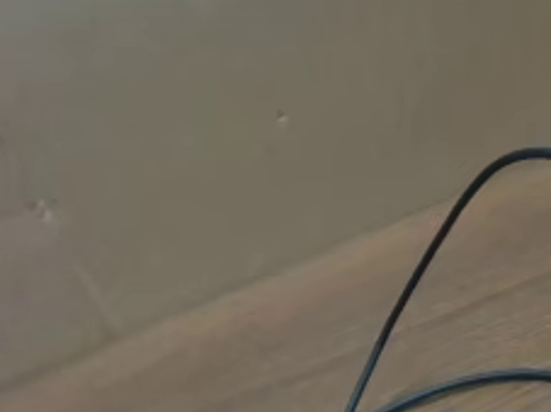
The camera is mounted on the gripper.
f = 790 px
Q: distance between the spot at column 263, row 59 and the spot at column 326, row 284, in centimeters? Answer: roughly 18 centimeters
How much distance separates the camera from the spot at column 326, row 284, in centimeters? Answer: roughly 60 centimeters
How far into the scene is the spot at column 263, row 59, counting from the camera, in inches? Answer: roughly 24 inches
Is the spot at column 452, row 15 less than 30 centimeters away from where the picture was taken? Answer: no
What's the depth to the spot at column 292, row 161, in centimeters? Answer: roughly 63 centimeters
